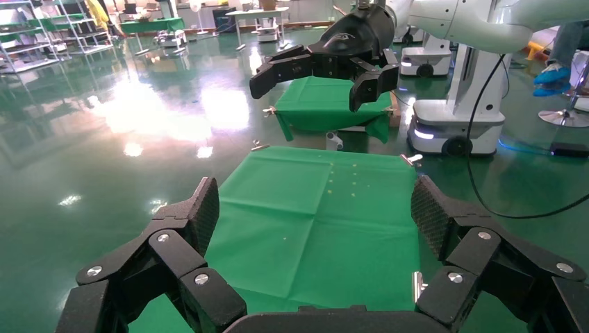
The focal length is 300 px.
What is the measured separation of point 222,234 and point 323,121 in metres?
0.812

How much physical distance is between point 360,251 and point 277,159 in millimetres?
468

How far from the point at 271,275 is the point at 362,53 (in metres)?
0.507

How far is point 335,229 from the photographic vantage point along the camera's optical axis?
780mm

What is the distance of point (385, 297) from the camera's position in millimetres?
617

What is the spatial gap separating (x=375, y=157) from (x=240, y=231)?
0.566 m

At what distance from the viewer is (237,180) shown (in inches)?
37.36

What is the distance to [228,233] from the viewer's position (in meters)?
0.763

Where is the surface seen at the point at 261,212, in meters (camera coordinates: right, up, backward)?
(-0.093, -0.117, -0.832)

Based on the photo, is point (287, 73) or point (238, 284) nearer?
point (287, 73)

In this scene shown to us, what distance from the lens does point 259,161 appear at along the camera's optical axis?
3.437ft

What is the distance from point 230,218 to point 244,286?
0.706ft

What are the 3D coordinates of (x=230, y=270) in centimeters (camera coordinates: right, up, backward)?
(-14.4, -22.3, -67.0)

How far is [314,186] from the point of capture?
3.065 ft

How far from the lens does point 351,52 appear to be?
323 mm

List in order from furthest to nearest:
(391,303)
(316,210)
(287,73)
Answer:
(316,210), (391,303), (287,73)

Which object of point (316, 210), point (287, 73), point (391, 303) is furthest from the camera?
point (316, 210)

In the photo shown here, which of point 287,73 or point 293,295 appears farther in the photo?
point 293,295

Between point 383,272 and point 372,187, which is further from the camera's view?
point 372,187

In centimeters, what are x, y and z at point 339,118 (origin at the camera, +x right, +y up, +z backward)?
(20.2, 23.5, -138.6)

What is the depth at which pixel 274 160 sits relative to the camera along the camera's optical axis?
1058mm

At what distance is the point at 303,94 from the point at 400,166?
706 millimetres

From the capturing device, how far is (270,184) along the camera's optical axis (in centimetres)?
93.8
